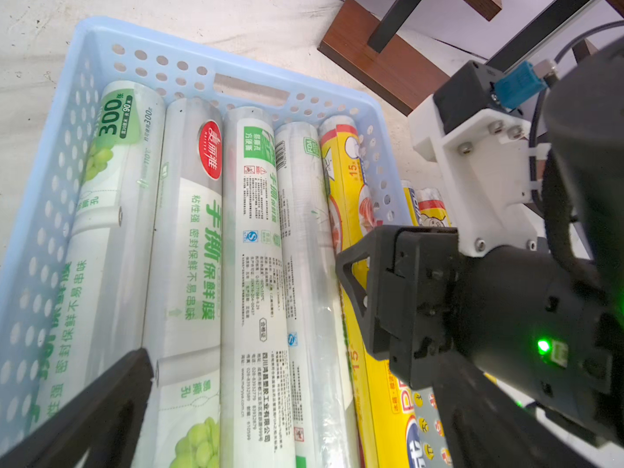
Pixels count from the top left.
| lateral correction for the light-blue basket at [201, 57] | Left |
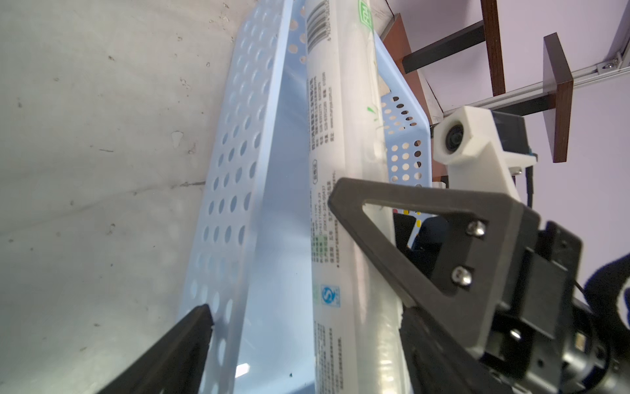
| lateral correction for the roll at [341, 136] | Right |
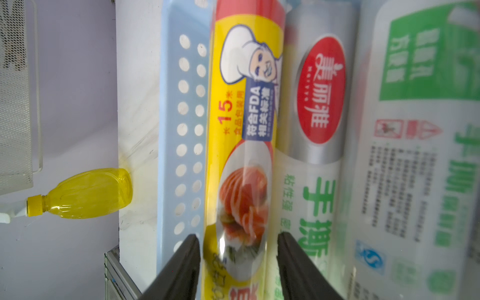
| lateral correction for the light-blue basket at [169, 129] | Left |
